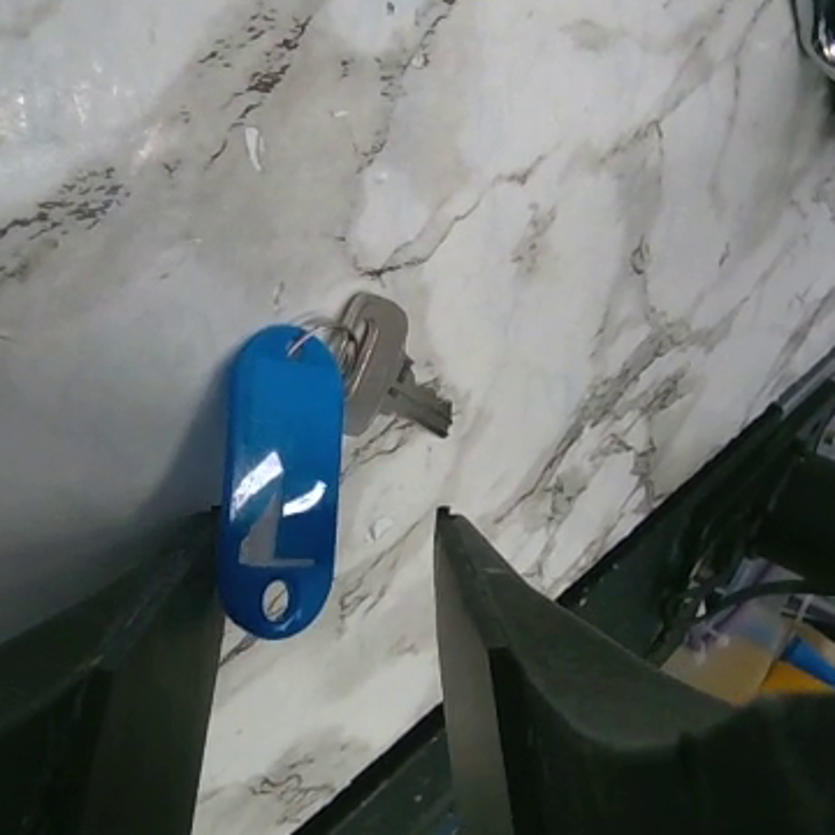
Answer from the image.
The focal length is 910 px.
Question: What's the biggest dimension of the blue tag located at (284, 420)?
Answer: It's 4.9 centimeters long.

Question: what is distance of the blue tag located at (284, 420) to the camera
Answer: It's 13.9 centimeters away.

Question: Using depth, how far is the tiny silver key located at (383, 386) from the blue tag located at (284, 420)?
Answer: 3.6 centimeters

